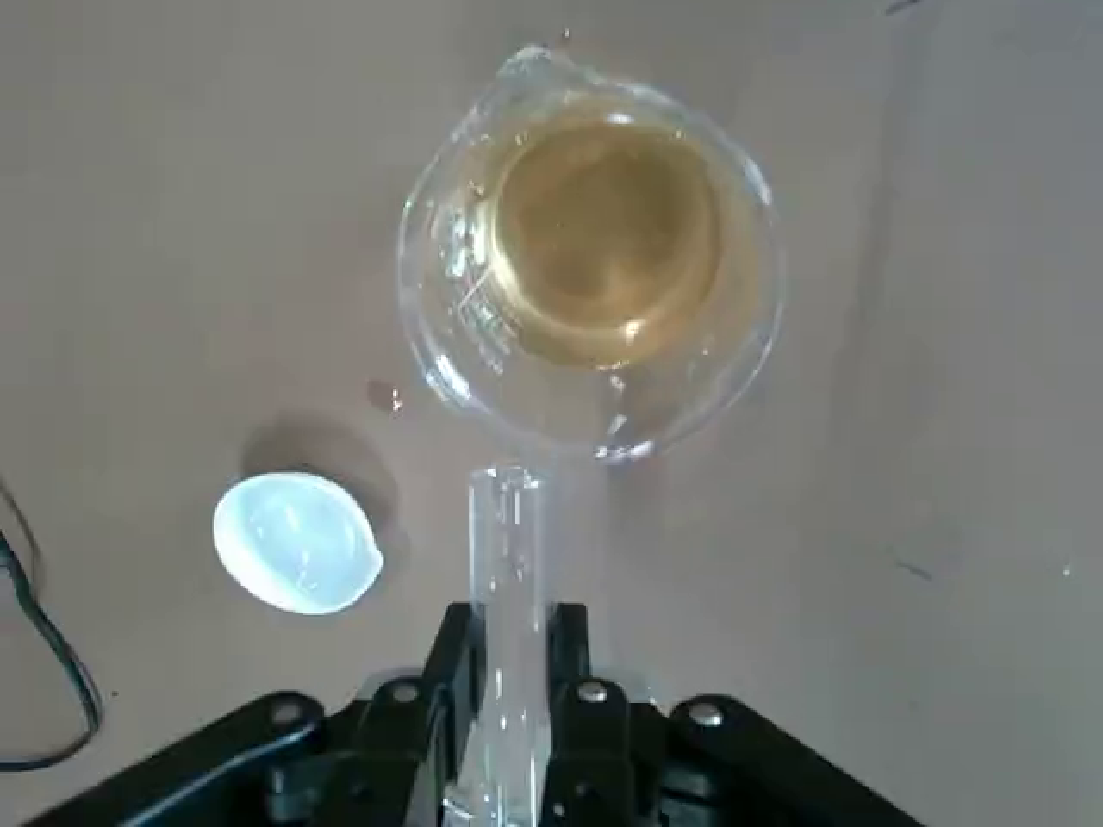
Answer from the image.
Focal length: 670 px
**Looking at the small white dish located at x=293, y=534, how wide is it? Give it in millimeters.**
66mm

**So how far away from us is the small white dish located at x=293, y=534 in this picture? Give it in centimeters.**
26.7cm

